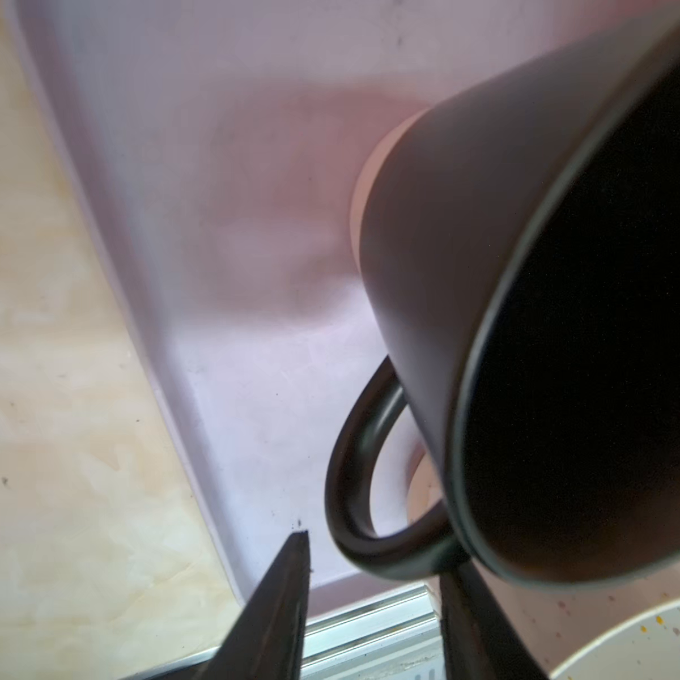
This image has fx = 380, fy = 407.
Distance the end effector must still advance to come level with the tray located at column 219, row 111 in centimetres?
Approx. 6.4 cm
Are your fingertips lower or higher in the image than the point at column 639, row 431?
Lower
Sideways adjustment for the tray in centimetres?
Left: 4.2 cm
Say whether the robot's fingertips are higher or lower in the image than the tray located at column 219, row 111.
Lower
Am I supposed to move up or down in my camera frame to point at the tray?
Up
